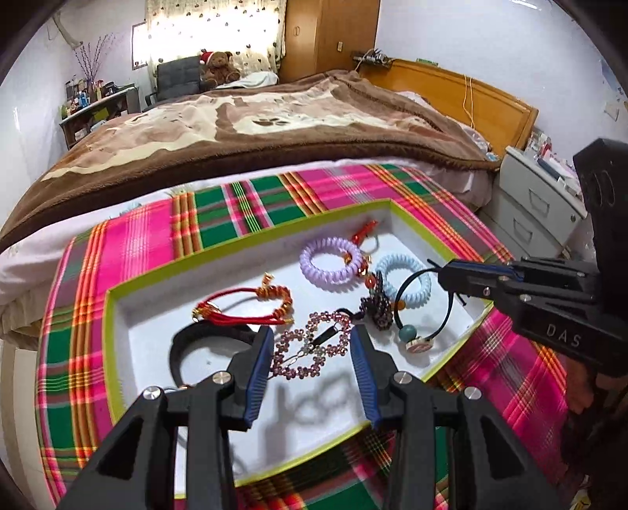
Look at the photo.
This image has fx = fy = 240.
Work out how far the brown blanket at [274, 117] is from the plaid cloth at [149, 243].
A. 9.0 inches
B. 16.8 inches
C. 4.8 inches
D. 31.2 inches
D
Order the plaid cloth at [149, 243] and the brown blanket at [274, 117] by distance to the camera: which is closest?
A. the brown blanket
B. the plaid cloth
B
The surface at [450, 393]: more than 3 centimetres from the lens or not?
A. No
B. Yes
B
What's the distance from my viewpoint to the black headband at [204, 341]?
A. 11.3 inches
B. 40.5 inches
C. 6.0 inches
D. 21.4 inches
C
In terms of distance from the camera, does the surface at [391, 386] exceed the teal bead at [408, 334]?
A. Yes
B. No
B
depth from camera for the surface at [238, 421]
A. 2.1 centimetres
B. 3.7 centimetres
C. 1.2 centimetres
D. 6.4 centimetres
D
